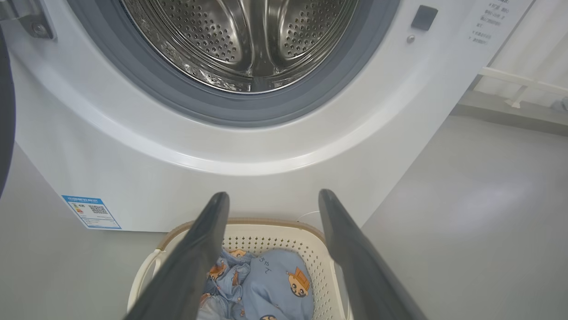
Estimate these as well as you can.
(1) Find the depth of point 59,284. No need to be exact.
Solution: Roughly 37 cm
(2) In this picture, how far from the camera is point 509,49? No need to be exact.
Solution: Roughly 109 cm
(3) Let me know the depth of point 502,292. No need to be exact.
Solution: Roughly 51 cm
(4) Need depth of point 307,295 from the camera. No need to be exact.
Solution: Roughly 39 cm
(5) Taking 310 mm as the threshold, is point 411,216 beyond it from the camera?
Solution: Yes
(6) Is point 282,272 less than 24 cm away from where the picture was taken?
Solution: No
